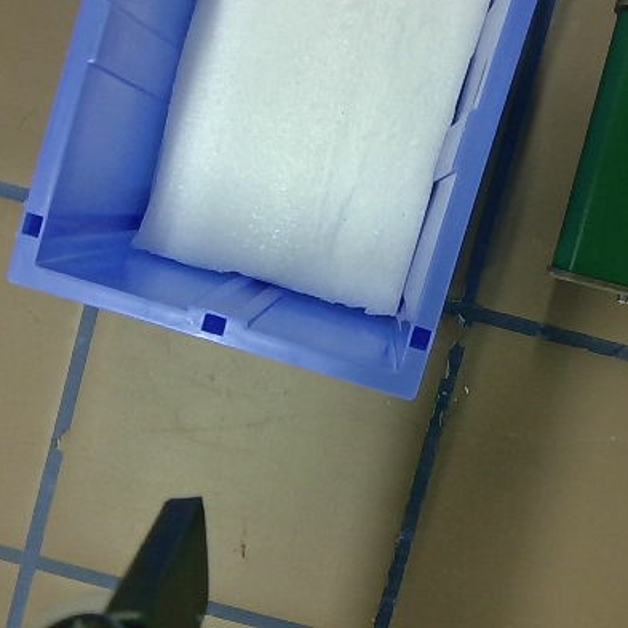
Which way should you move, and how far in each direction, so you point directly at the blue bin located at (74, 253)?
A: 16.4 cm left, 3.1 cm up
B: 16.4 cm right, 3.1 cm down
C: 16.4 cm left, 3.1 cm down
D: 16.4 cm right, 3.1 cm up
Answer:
A
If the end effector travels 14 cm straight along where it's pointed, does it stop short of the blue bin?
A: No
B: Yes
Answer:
B
